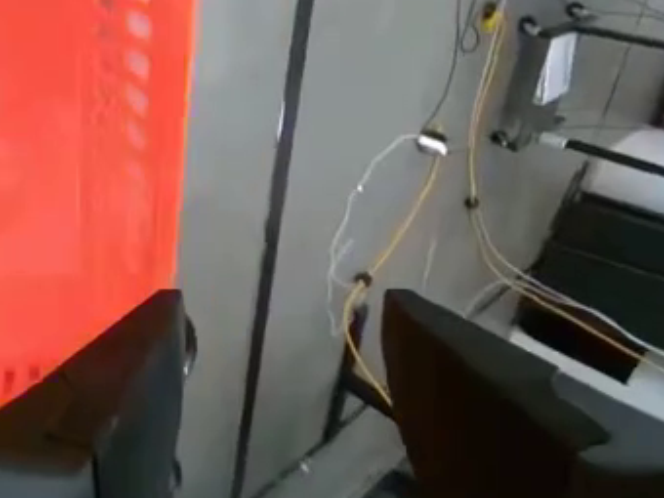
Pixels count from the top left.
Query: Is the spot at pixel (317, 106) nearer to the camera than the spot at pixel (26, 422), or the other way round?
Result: The spot at pixel (26, 422)
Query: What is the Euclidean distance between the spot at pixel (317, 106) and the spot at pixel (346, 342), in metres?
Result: 1.07 m
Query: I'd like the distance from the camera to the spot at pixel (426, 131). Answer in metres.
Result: 2.24 m
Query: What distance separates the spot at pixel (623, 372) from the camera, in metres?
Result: 3.88 m
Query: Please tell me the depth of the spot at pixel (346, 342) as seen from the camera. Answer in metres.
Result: 2.43 m
